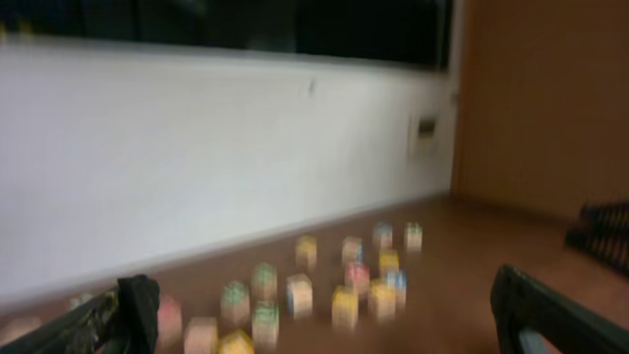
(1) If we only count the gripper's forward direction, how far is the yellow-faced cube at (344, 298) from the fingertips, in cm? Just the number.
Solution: 25.7
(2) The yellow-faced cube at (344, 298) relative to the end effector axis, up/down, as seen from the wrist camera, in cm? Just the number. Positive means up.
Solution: -27.8
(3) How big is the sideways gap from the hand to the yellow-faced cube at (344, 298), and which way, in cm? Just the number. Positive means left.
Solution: -4.2
